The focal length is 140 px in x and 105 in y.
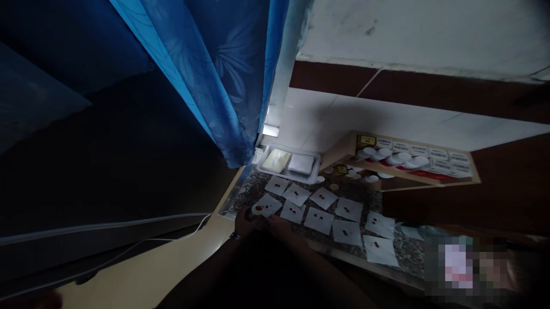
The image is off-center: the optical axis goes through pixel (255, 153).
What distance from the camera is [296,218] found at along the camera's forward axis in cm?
55.4

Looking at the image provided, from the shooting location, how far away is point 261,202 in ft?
1.947

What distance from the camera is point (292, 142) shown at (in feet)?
2.109

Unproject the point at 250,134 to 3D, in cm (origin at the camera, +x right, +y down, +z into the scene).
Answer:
(-2.0, -9.3, 50.2)

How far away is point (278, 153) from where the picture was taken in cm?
64.5

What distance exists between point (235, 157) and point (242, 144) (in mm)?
135

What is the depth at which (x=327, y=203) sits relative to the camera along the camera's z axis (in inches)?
22.74

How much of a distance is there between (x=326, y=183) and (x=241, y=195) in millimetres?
400

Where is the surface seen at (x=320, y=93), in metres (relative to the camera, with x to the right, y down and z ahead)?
(0.162, -0.200, 0.344)

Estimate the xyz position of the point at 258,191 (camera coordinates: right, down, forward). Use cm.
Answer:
(1.0, 23.4, 62.3)

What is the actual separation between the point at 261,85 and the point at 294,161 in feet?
1.511

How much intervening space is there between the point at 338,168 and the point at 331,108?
36.6cm

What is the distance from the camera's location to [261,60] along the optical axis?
24.4cm

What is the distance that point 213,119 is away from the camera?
443mm

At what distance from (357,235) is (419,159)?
42.8cm

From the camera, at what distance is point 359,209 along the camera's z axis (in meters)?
0.566

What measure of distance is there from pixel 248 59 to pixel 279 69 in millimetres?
210

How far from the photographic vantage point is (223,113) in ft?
1.491
